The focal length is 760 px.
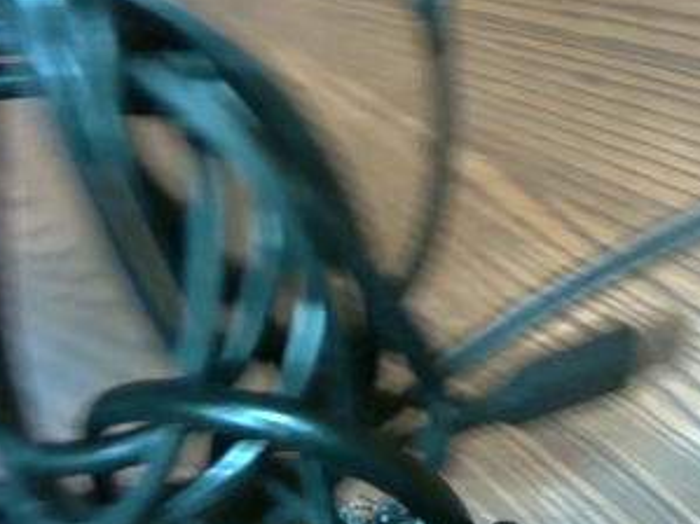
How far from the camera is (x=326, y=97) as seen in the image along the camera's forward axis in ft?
1.36

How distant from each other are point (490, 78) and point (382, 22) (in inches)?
3.41

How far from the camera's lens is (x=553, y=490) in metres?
0.26

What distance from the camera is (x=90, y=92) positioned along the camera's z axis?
99 millimetres

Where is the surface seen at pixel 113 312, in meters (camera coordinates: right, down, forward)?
(-0.121, 0.027, 0.424)

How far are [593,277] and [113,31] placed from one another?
0.750ft

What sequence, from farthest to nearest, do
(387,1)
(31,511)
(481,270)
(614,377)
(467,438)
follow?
(387,1), (481,270), (467,438), (614,377), (31,511)

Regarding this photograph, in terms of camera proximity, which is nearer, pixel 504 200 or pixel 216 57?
pixel 216 57

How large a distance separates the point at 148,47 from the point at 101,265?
0.36m

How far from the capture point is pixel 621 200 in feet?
0.97

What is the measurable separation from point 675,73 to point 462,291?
132 mm

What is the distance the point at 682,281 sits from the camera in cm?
26.9

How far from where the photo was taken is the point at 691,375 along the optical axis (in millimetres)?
253

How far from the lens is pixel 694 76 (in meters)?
0.30

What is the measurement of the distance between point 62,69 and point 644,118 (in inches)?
10.46

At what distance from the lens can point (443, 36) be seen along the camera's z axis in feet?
1.29

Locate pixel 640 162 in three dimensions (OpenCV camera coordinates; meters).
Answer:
(0.120, -0.041, 0.300)

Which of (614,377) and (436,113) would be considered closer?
(614,377)

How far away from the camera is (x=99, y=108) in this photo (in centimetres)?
10.0

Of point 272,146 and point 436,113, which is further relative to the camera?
point 436,113

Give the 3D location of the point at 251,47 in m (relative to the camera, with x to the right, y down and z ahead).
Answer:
(-0.056, -0.127, 0.470)

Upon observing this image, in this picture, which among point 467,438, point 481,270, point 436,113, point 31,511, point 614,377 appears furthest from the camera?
point 436,113

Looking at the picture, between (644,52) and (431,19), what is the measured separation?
12.2cm
